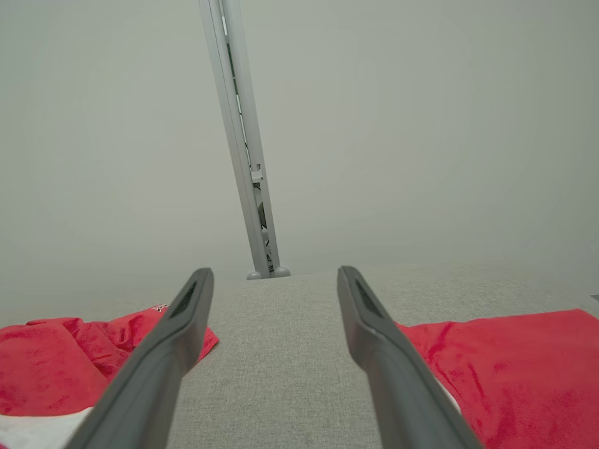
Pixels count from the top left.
Seen from the camera, the surface at (568, 399) lies at a depth of 8.6 in.
The distance between the camera and the surface at (199, 139) comes out to 26.1 in.
Of the surface at (348, 42) and the surface at (416, 292), the shallower in depth is the surface at (416, 292).
The range from the camera to the surface at (49, 355) is 8.3 in.
